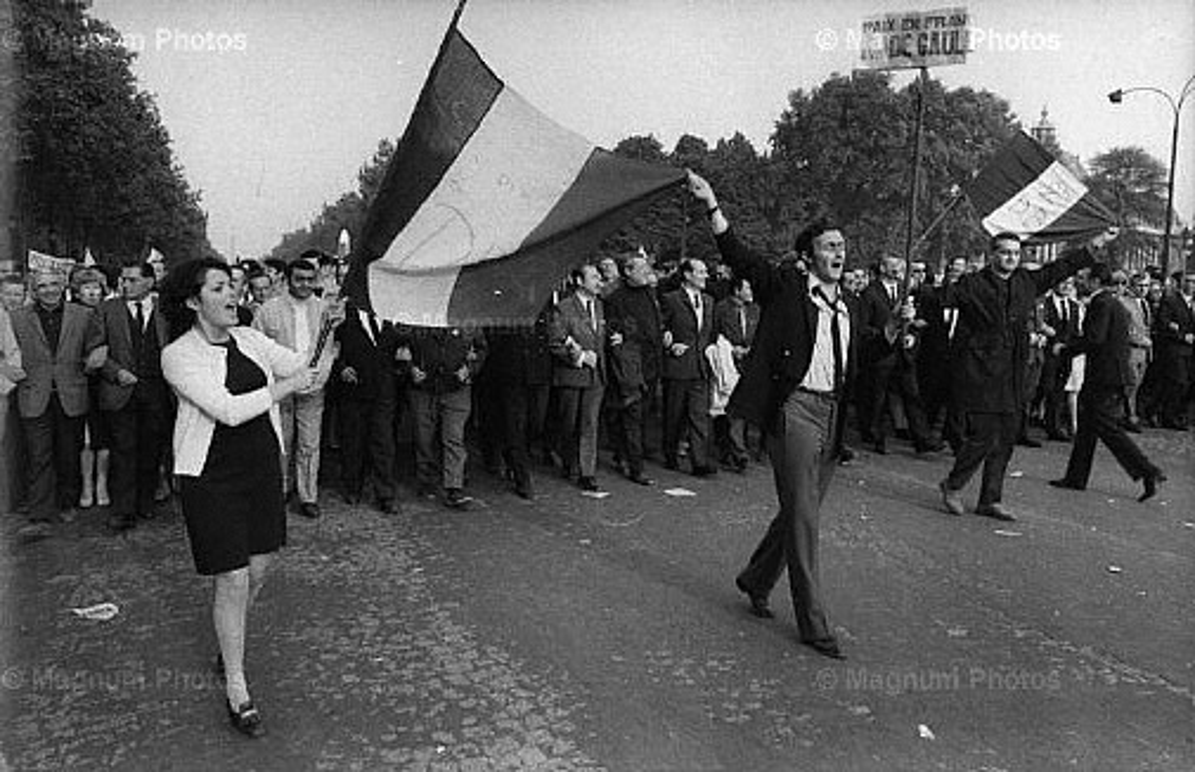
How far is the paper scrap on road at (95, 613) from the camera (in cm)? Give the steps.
Opposite edges: (74, 616), (119, 609)
Physical size ≈ 24.7 cm
Size in pixels = √((119 − 74)² + (616 − 609)²) = 46 px
Focal length ≈ 1050 px
Depth = focal length × physical size / size in pixels = 1050 × 24.7 / 46 = 563.8 cm
